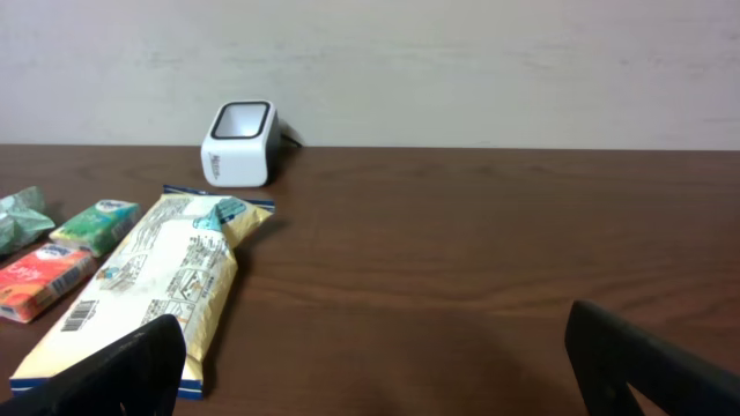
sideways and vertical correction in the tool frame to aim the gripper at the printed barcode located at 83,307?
0.216 meters left, 0.116 meters down.
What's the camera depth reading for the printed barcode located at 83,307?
Around 0.282 meters.
